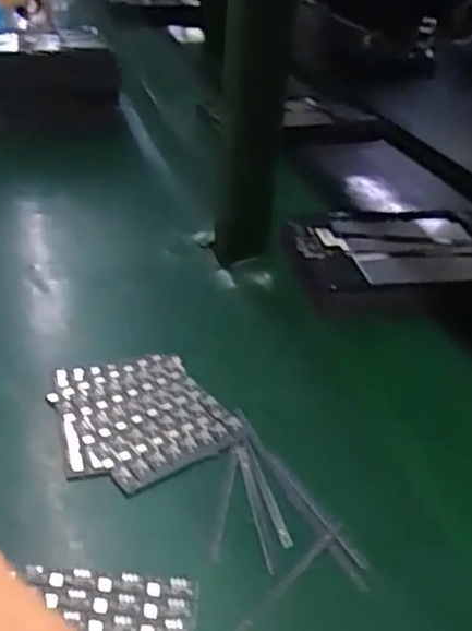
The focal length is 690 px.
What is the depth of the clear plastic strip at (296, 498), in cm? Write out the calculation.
Opposite edges: (235, 412), (366, 583)
True size ~ 13.0 cm
Size in pixels = sqrt((366 - 235)**2 + (583 - 412)**2) = 215 px
Depth = focal length * true size / size in pixels = 690 * 13.0 / 215 = 41.7 cm
